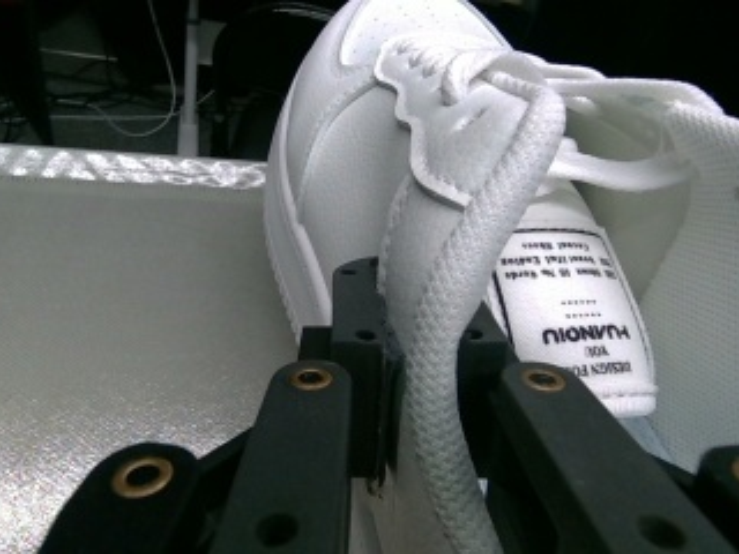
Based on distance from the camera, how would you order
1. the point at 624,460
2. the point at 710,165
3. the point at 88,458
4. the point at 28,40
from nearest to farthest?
the point at 624,460, the point at 710,165, the point at 88,458, the point at 28,40

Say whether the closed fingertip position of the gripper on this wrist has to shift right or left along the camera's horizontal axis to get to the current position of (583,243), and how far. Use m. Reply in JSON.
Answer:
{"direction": "right", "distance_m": 0.045}

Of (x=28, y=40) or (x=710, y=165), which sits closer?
(x=710, y=165)

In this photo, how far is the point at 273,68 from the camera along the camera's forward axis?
2.629 feet

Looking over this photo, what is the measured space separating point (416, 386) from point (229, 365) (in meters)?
0.119

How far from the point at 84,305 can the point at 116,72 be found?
2030 millimetres

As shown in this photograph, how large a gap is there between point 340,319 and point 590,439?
0.041 m

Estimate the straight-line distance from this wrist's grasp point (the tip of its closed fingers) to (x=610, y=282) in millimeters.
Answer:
50

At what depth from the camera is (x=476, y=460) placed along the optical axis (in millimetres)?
83

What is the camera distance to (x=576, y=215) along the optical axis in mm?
127

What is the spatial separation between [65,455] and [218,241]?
0.112 meters

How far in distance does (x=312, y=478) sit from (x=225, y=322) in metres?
0.151

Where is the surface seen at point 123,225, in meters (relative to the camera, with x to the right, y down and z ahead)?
(-0.110, -0.023, 0.218)

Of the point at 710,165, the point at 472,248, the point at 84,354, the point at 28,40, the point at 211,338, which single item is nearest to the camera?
the point at 472,248

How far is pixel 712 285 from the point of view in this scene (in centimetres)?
10.7

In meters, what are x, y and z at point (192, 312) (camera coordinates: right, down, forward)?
(-0.070, 0.014, 0.195)

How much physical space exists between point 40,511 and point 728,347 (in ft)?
0.560

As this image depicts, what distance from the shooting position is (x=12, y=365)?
0.515ft

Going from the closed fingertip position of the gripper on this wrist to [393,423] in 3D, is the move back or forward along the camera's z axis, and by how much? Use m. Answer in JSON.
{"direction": "back", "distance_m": 0.029}

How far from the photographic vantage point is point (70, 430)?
14.8cm

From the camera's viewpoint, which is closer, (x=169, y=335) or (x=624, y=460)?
(x=624, y=460)

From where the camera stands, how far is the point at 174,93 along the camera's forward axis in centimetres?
175.9

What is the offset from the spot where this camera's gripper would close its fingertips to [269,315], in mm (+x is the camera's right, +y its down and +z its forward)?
(-48, 9, 92)

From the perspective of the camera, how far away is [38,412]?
0.149 metres

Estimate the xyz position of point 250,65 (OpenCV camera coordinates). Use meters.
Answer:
(-0.194, -0.344, 0.803)

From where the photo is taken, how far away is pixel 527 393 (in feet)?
0.229

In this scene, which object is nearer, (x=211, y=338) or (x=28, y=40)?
(x=211, y=338)
